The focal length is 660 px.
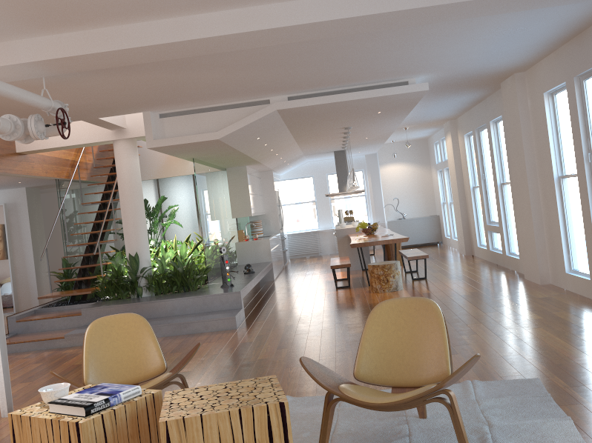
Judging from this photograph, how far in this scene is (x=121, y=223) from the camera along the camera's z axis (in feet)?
40.4

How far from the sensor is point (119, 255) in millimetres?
9440

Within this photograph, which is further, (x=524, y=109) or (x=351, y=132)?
(x=351, y=132)

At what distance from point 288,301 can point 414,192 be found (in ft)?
27.1

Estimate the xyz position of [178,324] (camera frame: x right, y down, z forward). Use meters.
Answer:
(-1.40, 1.23, 7.83)

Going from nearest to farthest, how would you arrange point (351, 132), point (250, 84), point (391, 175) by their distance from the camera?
point (250, 84), point (351, 132), point (391, 175)

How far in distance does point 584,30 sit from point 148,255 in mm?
6084

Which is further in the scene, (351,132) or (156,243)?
(156,243)

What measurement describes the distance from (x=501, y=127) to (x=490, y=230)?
1947mm

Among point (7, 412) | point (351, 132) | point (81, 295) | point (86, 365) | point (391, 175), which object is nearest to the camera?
point (86, 365)

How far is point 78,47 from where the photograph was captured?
471cm

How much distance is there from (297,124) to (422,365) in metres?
6.13

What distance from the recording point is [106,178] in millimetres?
12708

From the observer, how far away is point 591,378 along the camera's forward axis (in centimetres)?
437

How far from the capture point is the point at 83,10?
4277mm

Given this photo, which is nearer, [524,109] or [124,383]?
[124,383]

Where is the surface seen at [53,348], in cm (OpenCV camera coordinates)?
(-292, 153, 792)

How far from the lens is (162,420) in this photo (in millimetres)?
2773

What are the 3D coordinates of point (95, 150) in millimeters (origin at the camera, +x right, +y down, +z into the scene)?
(-3767, -1330, 12256)

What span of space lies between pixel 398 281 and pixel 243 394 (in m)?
6.58

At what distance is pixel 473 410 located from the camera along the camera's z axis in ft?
13.1

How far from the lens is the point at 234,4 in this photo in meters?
4.52

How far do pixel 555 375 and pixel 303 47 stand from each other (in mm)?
3261
